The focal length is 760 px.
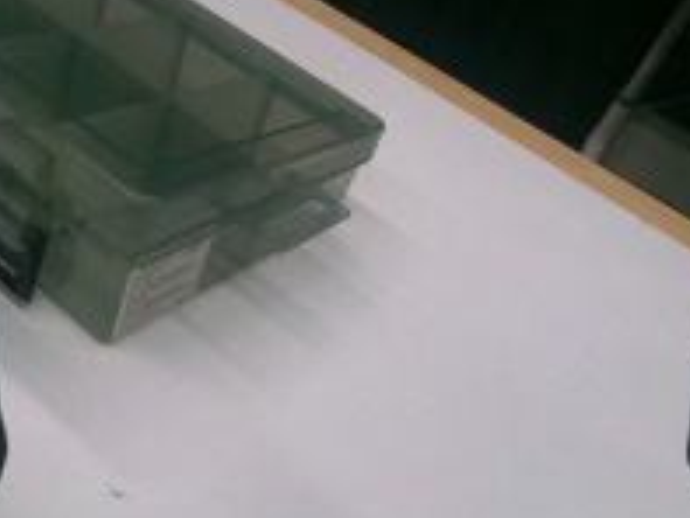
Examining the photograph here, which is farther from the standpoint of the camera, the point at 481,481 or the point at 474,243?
the point at 474,243

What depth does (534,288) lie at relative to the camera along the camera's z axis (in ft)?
1.08

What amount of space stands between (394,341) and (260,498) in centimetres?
8.9

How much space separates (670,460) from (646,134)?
5.045 ft

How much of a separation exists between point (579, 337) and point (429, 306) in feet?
0.22

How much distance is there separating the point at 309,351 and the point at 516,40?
79.74 inches

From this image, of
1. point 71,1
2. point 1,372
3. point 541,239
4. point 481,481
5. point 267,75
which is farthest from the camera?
point 541,239

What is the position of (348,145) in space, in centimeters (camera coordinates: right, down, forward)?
(0.1, -3.9, 26.2)

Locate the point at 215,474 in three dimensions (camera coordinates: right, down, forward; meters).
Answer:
(-0.034, 0.056, 0.193)

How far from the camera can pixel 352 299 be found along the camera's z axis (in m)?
0.27

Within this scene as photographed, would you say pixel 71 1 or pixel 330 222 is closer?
pixel 330 222

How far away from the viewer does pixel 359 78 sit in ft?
1.45

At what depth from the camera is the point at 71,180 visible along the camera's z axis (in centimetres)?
18.7

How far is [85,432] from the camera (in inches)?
7.35

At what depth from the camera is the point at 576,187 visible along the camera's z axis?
431 mm

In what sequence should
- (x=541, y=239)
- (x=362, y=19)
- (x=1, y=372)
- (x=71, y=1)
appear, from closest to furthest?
1. (x=1, y=372)
2. (x=71, y=1)
3. (x=541, y=239)
4. (x=362, y=19)

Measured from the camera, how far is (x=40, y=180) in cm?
19.0

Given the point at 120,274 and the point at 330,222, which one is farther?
the point at 330,222

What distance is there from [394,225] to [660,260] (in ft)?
0.51

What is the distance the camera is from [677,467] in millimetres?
271

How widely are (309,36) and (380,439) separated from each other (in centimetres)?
30.9

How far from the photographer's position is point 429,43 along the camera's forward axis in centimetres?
221.9

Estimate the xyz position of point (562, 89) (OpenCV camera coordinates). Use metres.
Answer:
(0.581, -0.458, 2.129)
